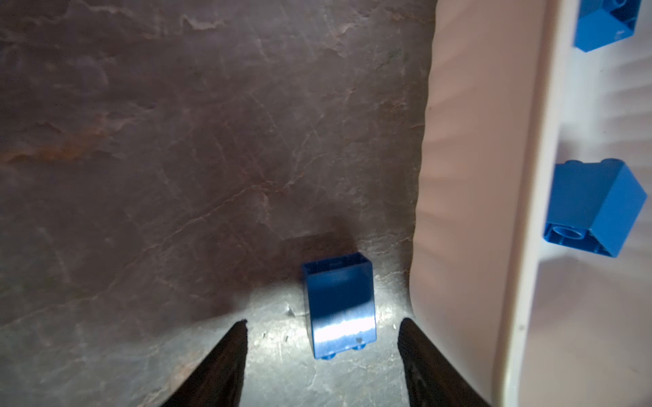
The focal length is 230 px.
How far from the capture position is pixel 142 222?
0.094 meters

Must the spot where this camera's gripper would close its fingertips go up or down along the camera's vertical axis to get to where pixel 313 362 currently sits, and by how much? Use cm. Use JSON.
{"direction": "down", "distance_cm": 2.9}

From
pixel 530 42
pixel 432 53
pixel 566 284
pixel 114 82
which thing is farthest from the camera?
pixel 566 284

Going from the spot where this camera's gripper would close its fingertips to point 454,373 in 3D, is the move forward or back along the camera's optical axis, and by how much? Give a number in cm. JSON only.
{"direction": "back", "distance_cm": 2.9}

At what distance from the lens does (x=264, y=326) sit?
11.2 centimetres

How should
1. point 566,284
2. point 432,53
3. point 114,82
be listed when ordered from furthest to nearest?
point 566,284, point 432,53, point 114,82

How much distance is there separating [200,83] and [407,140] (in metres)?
0.100

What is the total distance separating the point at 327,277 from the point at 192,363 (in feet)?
0.241

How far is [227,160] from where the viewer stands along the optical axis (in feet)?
0.328

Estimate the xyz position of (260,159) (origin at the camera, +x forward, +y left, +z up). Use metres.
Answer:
(0.103, 0.029, 0.018)

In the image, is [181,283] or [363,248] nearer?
[181,283]

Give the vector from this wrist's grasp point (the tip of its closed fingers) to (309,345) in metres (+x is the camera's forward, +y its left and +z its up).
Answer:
(0.026, 0.007, -0.019)

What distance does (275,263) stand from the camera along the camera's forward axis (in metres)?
0.111

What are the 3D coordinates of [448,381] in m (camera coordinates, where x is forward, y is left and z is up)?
(0.063, -0.034, -0.046)

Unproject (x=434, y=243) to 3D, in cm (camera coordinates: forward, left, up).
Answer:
(10.7, -5.2, -1.8)

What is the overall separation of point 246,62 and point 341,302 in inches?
4.16

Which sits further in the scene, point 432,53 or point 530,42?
point 432,53

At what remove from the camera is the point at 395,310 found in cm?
13.2

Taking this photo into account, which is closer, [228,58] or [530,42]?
[530,42]

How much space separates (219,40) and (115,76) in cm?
4.1

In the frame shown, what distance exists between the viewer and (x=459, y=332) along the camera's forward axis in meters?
0.087

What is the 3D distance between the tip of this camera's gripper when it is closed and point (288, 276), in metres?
0.030

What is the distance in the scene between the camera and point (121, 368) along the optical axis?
98 millimetres

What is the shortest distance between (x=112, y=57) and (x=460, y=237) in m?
0.146

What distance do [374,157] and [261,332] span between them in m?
0.099

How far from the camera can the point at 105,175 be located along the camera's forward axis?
0.089 meters

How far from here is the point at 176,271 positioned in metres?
0.099
